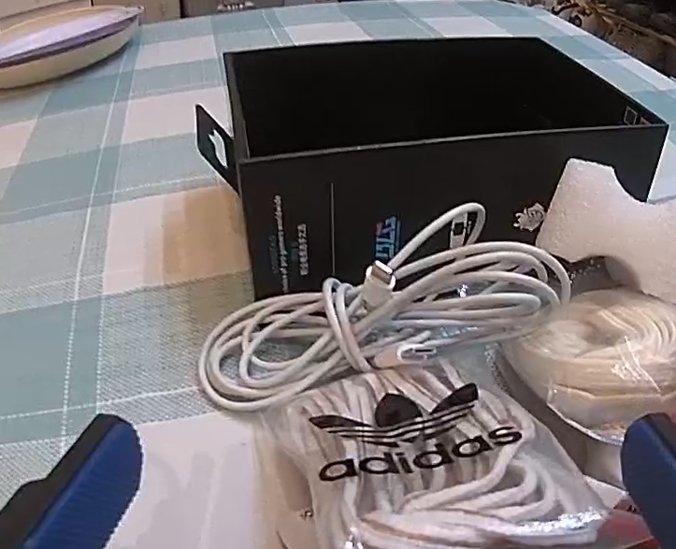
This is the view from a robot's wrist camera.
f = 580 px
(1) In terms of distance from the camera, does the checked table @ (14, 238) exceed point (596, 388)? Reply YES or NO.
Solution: YES
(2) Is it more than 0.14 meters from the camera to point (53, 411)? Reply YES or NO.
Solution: YES
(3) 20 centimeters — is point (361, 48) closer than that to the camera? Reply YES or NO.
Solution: NO
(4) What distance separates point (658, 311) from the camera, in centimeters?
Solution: That's 17.2 centimeters.
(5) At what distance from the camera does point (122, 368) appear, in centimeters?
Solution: Point (122, 368) sits about 20.9 centimeters away.
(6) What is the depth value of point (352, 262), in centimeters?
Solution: Maybe 21.5 centimeters.
